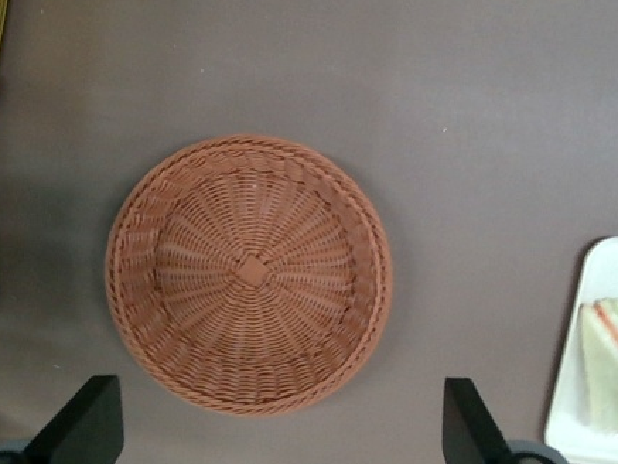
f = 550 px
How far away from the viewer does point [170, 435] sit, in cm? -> 65.4 cm.
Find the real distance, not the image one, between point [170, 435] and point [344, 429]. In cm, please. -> Around 20.3 cm, point to point.
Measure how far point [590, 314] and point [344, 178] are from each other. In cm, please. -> About 31.4 cm apart.
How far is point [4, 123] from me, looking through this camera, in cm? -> Estimated at 60.4 cm.
